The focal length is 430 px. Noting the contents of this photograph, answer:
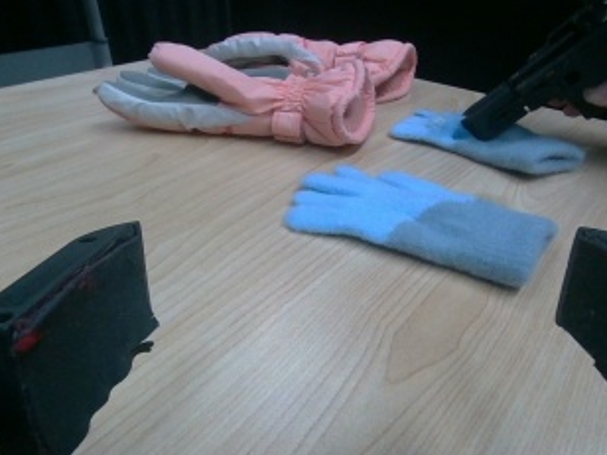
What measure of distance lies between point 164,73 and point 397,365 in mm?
277

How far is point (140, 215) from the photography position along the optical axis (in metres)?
0.240

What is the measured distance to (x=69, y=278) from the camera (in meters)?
0.068

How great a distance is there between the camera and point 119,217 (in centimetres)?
23.9

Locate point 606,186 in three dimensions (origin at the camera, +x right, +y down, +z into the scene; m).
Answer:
(0.202, -0.028, 0.279)

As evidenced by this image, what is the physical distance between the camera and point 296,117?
301mm

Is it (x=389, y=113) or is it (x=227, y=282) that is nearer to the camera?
(x=227, y=282)

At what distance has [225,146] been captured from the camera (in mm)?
320

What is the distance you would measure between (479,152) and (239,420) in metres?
0.247

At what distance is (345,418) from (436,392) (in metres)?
0.034

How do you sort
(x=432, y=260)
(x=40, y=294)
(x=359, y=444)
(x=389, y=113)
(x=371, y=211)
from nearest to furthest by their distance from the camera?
1. (x=40, y=294)
2. (x=359, y=444)
3. (x=432, y=260)
4. (x=371, y=211)
5. (x=389, y=113)

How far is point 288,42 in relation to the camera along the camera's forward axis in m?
0.406

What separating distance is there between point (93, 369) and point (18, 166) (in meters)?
0.273

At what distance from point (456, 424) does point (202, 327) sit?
0.100 metres

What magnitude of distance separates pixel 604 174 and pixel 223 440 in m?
0.303

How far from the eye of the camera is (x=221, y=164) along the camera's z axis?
0.295 meters

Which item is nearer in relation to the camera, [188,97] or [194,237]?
[194,237]

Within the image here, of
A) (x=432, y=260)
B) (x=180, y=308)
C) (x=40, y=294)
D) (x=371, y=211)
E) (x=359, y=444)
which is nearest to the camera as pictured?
(x=40, y=294)

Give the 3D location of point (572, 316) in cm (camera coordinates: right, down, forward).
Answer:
(5.5, 1.8, 8.5)

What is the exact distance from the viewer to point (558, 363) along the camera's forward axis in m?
0.159

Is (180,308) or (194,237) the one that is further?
(194,237)

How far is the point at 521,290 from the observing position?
0.633 ft

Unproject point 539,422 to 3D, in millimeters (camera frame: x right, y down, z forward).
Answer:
(78, 65, 139)
